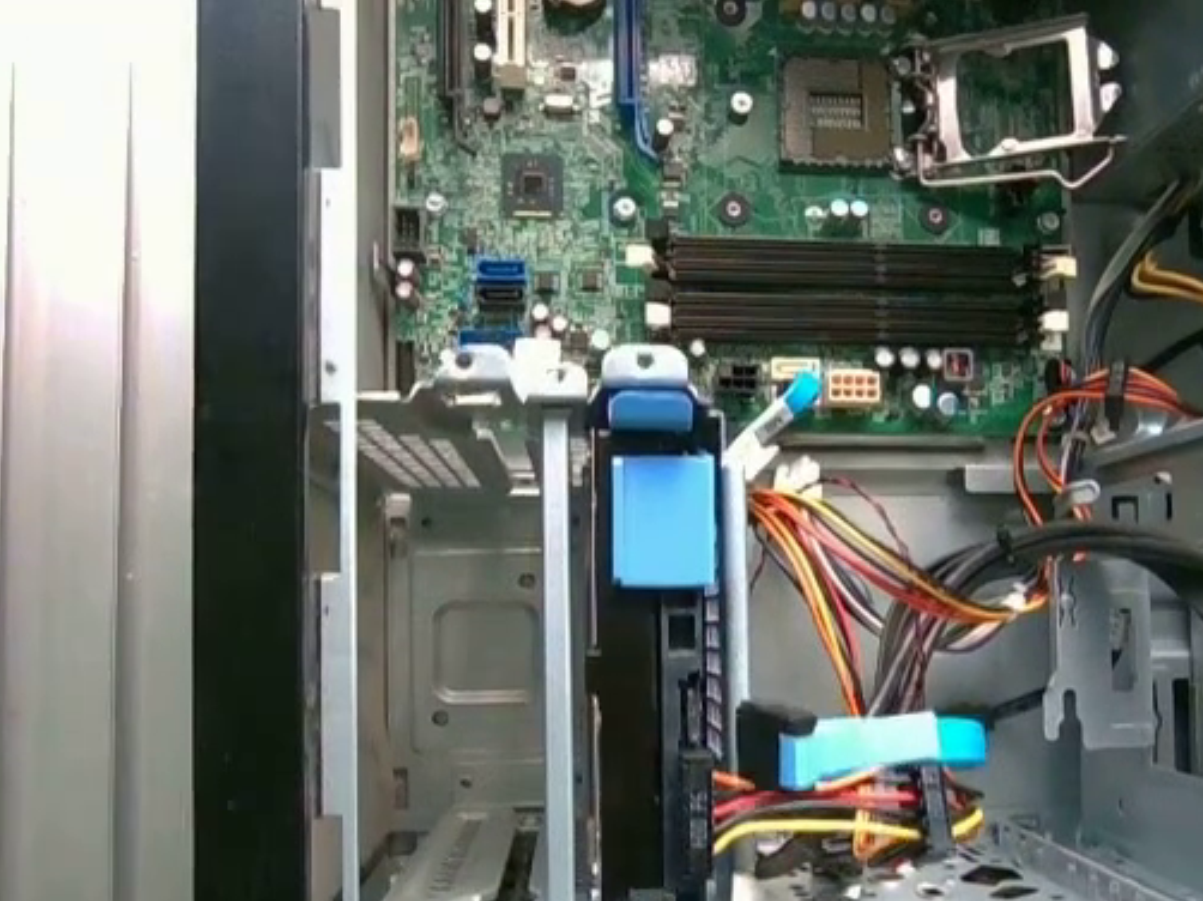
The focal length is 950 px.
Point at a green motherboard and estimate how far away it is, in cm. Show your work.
Pixel: (530, 171)
Opposite edges: (394, 210), (1062, 210)
Span in the image = 1062 - 394 = 668 px
Real span ≈ 24.5 cm
Distance = focal length × real span / span in the image = 950 × 24.5 / 668 = 34.8 cm
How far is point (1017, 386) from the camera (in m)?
0.352
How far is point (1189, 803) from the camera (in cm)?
29.0
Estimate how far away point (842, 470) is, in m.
0.356
